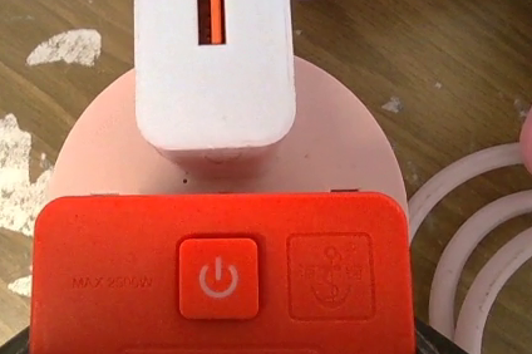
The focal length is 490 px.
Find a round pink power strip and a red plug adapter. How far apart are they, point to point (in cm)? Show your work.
Round pink power strip: pixel (336, 148), depth: about 12.5 cm
Red plug adapter: pixel (220, 334), depth: about 7.2 cm
Offset across the image: about 4.3 cm
Depth offset = 12.5 - 7.2 = 5.3 cm
Total distance = sqrt(offset across the image^2 + depth offset^2) = sqrt(4.3^2 + 5.3^2) = 6.8 cm
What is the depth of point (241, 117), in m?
0.077
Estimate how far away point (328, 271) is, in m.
0.074
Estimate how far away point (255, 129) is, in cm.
7.6
